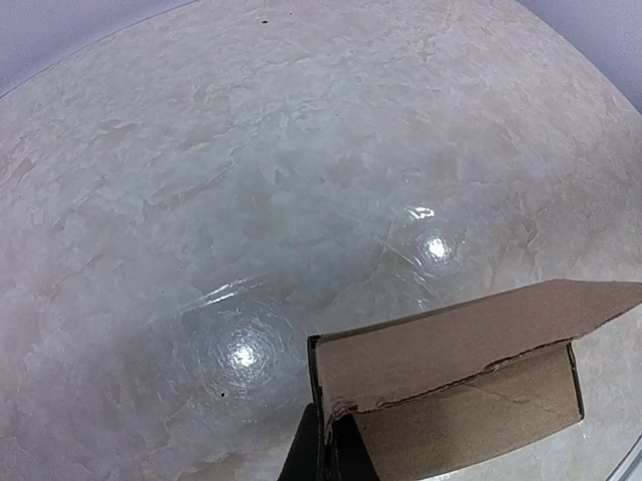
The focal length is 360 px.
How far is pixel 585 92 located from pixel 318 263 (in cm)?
43.6

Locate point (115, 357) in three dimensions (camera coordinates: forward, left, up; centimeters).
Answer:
(20.8, 14.3, -8.0)

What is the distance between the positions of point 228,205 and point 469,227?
187 mm

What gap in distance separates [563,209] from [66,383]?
43.4 cm

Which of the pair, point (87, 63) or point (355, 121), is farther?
point (87, 63)

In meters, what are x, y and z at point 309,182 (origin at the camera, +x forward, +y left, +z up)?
(0.271, 0.010, 0.045)

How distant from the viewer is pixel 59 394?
19.2 cm

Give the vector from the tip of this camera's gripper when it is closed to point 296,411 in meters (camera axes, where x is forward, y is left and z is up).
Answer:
(0.107, 0.017, -0.054)

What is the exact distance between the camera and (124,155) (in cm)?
27.9

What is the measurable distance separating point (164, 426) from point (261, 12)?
45.2 centimetres

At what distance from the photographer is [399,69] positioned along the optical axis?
0.337m

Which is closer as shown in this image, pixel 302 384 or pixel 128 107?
pixel 302 384

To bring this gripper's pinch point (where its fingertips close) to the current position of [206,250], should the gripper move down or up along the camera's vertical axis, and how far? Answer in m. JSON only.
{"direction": "up", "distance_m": 0.044}

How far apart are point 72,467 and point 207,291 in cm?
17.1

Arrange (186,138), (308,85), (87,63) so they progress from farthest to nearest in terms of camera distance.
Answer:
(87,63) > (308,85) > (186,138)

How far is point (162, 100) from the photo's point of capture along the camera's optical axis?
30.9 cm

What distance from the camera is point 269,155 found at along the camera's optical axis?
281 millimetres

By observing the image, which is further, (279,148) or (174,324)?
(279,148)

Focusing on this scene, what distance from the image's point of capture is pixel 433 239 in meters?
0.254

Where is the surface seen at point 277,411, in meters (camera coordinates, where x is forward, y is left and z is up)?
(0.201, 0.028, -0.105)

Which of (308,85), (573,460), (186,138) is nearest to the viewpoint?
(573,460)

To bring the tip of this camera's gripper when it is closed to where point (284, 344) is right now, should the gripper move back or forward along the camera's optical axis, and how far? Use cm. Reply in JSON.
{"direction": "forward", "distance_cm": 12.5}

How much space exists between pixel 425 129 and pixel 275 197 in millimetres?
151

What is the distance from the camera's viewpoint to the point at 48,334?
0.686ft

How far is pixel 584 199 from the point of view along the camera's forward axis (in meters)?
0.280

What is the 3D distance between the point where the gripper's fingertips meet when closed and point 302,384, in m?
0.122

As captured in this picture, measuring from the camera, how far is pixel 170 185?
26.6 centimetres
